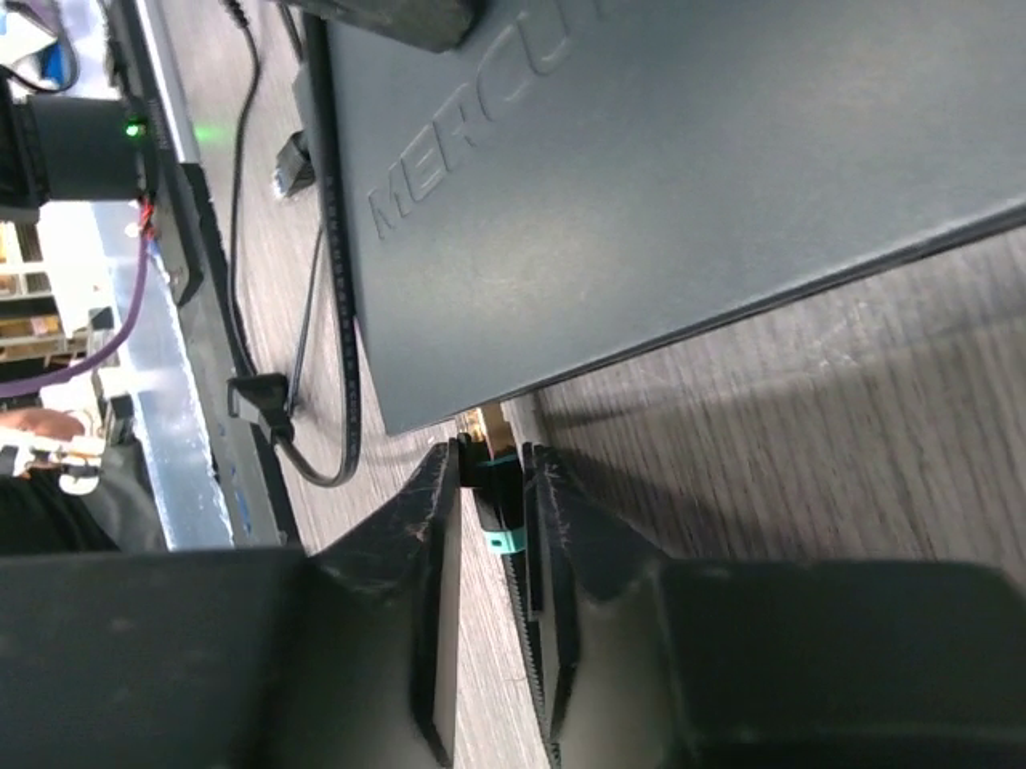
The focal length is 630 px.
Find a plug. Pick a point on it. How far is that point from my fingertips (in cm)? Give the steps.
Where the fingertips would meet: at (503, 459), depth ≈ 14.9 cm
Plug: at (294, 172), depth ≈ 21.9 cm
Ahead = object depth - fingertip depth = 21.9 - 14.9 = 7.0 cm
Right of the fingertips ≈ -7.5 cm
Down from the fingertips ≈ -9.2 cm
Total distance = sqrt(ahead^2 + right^2 + down^2) = sqrt(7.0^2 + (-7.5)^2 + (-9.2)^2) = 13.8 cm
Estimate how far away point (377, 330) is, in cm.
15.5
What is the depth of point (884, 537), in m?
0.09
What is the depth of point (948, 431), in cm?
8.3
